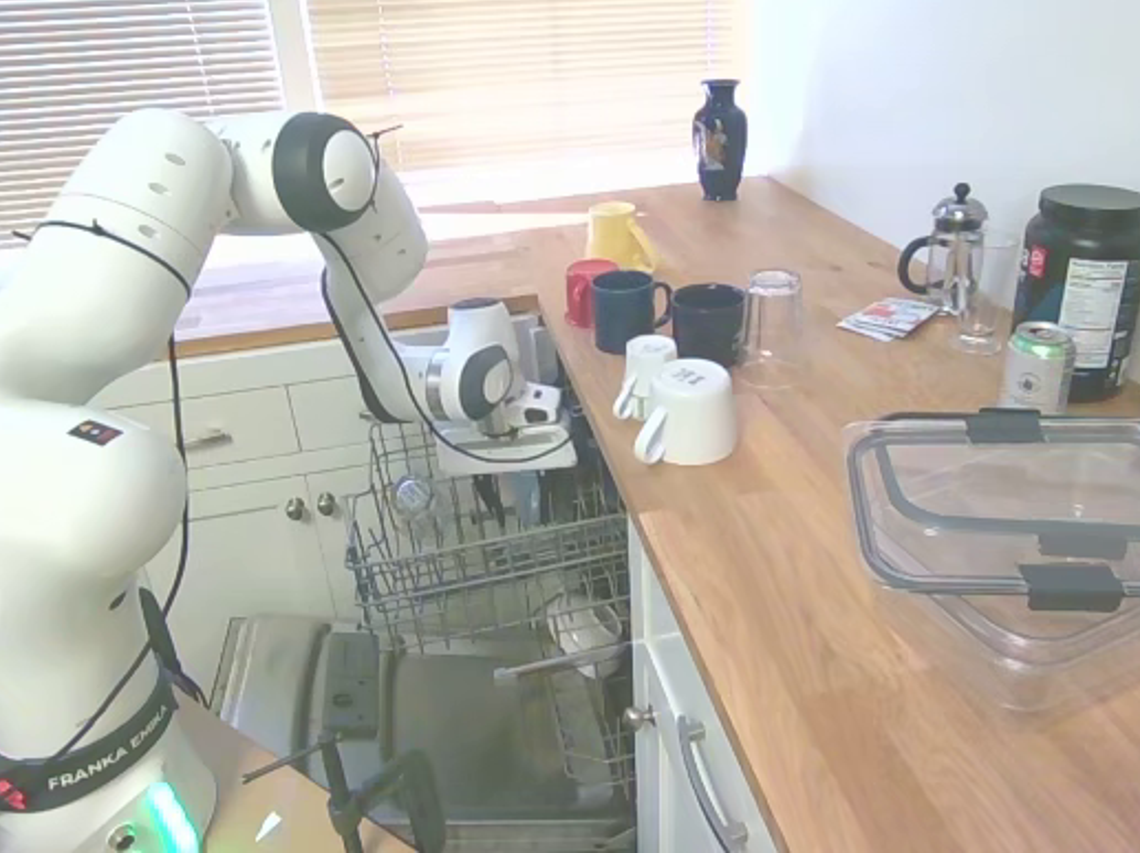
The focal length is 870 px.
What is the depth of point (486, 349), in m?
1.07
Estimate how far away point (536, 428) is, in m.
1.17
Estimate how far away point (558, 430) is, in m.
1.17
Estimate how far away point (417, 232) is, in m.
0.90
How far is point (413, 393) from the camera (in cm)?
105.4
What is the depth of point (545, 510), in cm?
123.8
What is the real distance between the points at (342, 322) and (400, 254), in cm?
15.6
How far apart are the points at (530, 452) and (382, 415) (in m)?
0.22
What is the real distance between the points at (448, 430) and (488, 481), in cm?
9.9
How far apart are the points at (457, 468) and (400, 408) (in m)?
0.19
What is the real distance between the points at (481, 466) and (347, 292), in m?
0.38
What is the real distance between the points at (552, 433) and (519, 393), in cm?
7.1
